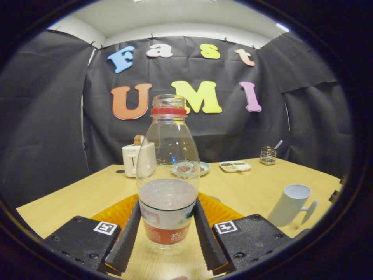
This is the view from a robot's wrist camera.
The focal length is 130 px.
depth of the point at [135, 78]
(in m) 0.827 m
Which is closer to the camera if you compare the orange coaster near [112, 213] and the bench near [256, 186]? the orange coaster
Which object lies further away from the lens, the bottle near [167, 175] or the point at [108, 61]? the point at [108, 61]
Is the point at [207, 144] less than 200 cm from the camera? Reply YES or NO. YES
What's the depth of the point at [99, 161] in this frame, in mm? 788 mm
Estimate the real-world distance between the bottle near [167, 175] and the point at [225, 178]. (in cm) 48.9 cm
